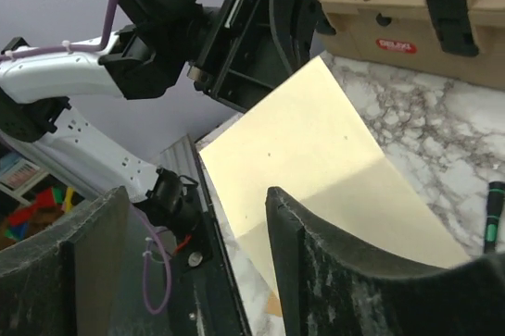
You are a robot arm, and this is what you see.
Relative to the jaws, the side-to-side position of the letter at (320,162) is 0.069 m to the right.
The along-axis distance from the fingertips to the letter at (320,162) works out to 0.047 m.
